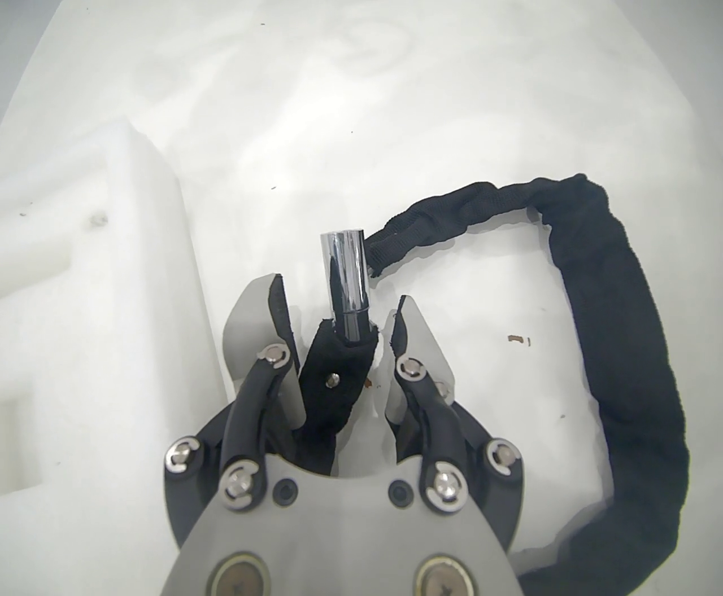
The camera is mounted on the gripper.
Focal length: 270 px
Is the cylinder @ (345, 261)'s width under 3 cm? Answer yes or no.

yes

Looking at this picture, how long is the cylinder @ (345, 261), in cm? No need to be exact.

5 cm

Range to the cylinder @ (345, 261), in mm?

116 mm

